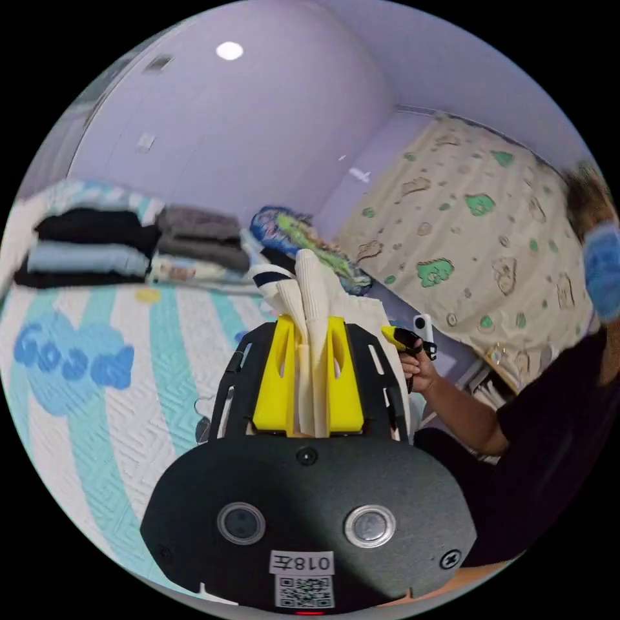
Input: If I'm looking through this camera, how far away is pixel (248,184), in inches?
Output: About 49.2in.
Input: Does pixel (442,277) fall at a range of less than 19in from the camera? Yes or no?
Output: No.
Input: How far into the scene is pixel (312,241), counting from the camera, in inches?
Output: About 50.0in.
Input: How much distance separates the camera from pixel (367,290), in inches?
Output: About 58.2in.
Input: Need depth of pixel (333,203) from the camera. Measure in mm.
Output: About 1722mm.
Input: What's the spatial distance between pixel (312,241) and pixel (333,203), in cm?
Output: About 81.9cm.
